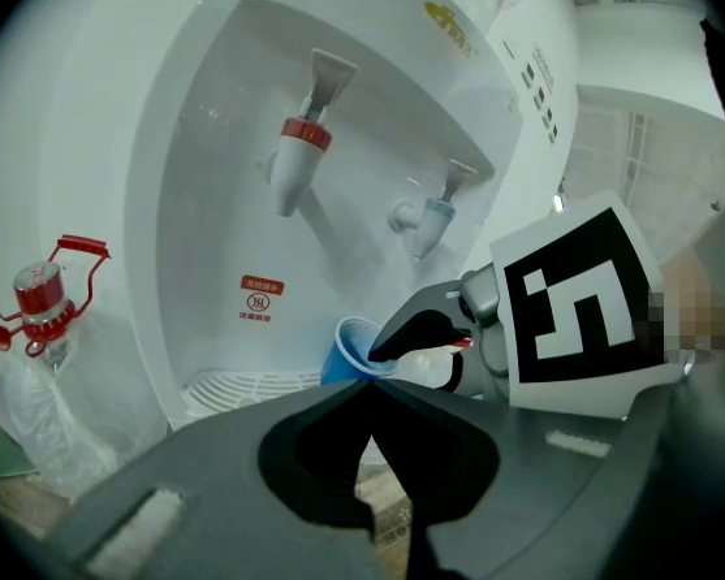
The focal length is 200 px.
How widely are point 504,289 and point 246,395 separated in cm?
22.0

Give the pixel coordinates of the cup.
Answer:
(342, 353)

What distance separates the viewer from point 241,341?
164mm

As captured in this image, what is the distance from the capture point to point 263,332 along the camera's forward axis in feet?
0.557

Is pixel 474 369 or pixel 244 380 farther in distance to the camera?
pixel 244 380

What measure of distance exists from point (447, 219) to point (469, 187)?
2.90 inches

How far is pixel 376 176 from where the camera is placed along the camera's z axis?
0.143 metres

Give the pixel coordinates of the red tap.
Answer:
[297, 152]

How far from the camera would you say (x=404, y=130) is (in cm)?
12.3

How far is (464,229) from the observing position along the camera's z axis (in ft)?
0.642

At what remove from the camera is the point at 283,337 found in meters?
0.182

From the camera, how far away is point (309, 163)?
0.080 meters

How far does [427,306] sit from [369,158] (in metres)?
0.122

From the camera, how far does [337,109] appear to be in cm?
10.2

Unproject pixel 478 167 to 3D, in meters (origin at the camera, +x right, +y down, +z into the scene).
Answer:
(0.109, -0.117, 0.151)

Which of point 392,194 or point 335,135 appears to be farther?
point 392,194

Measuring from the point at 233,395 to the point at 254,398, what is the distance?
2.0 cm

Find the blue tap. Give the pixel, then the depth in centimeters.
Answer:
(431, 215), 13.5 centimeters

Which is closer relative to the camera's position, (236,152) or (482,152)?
(236,152)

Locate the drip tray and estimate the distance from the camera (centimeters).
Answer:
[242, 384], 16.9 centimeters

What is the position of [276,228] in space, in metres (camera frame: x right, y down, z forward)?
(-0.062, -0.045, 0.132)
